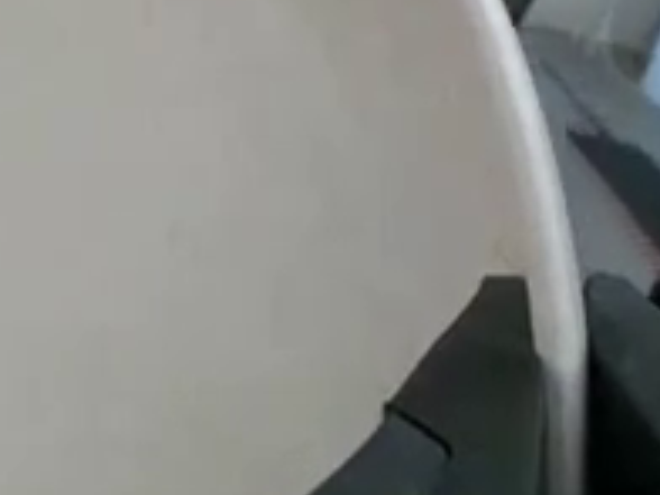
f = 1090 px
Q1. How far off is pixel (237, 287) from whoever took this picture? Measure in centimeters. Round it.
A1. 14 centimeters

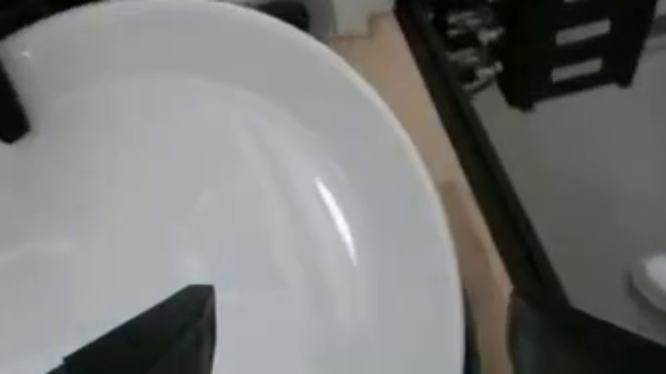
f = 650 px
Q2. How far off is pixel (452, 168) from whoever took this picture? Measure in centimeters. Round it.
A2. 35 centimeters

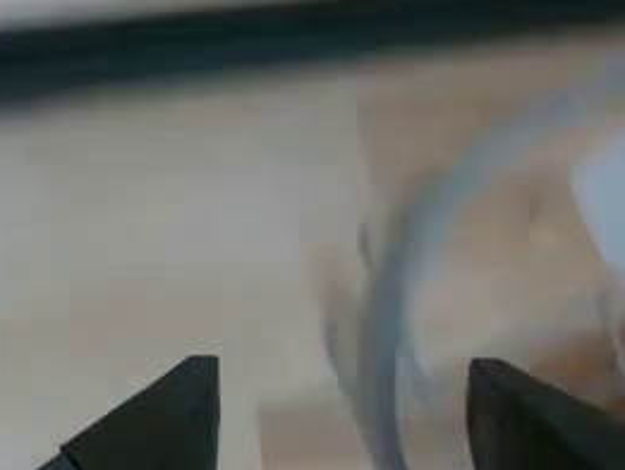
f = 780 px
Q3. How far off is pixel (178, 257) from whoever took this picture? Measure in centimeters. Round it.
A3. 22 centimeters

